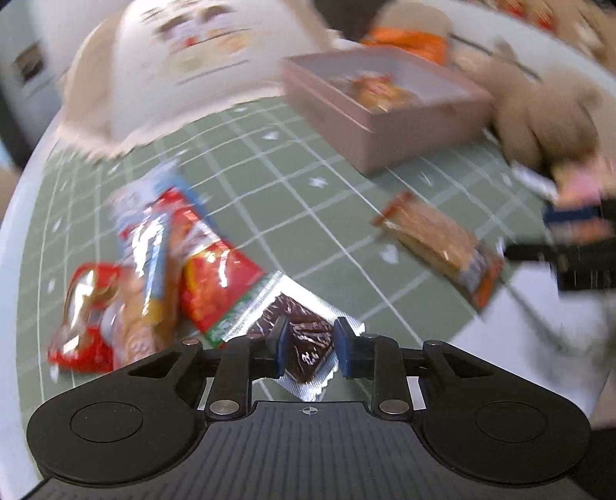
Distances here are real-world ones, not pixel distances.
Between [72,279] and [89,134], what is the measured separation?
1.211ft

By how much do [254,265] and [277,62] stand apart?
1.189ft

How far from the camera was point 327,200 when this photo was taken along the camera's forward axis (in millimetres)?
249

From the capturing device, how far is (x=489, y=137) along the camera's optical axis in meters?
0.316

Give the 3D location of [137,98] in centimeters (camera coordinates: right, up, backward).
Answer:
(-25.4, 23.2, -32.6)

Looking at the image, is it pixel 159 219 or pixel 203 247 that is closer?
pixel 159 219

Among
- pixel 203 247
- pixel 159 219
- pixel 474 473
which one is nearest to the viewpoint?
pixel 474 473

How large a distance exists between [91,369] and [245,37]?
0.475 m

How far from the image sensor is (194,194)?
0.856ft

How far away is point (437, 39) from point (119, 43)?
1.728ft

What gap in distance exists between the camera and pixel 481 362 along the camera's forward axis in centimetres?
7.4

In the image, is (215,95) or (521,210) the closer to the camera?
(521,210)

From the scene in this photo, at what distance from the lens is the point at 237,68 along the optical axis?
366mm

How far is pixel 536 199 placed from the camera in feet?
0.806

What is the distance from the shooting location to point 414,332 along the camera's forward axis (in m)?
0.178

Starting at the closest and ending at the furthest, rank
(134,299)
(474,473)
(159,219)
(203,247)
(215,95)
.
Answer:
(474,473)
(134,299)
(159,219)
(203,247)
(215,95)

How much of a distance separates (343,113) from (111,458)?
282mm

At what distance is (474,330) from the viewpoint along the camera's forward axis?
174 millimetres

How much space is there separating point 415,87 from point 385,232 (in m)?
0.300

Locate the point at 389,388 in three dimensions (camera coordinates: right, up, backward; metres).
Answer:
(0.021, -0.035, -0.068)

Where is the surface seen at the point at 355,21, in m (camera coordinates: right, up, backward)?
(0.279, 1.409, -1.304)

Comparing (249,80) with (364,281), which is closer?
(364,281)

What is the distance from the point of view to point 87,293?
182 millimetres
